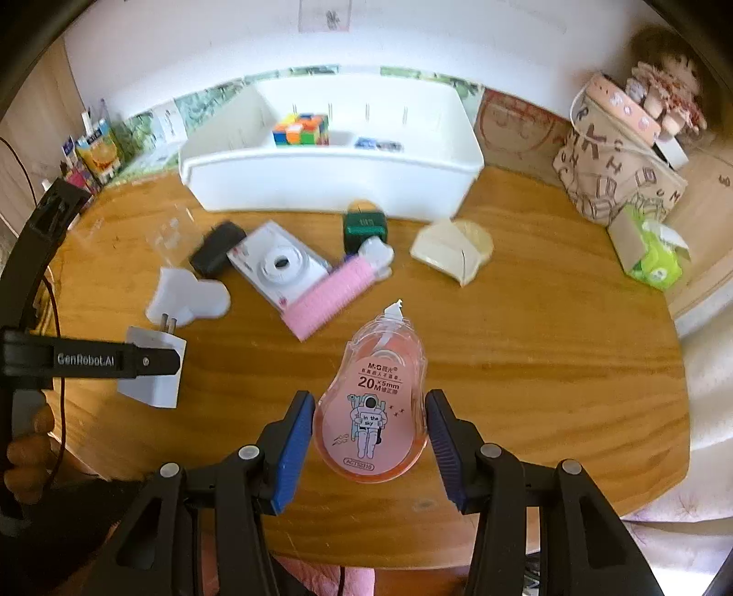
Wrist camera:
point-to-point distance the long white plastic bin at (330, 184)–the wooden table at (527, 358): 23.8 cm.
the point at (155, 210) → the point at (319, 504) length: 41.0 cm.
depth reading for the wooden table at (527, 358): 22.4 cm.
